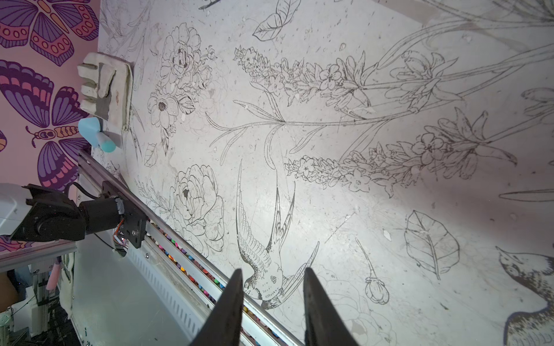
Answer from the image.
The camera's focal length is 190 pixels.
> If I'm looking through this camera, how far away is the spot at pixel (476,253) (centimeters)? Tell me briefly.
Looks like 13.9 cm.
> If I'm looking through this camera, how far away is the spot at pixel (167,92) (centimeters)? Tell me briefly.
Looks like 33.6 cm.
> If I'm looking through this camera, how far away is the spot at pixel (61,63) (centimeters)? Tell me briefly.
Looks like 50.9 cm.
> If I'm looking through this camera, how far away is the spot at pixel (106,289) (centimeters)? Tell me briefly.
Looks like 50.6 cm.
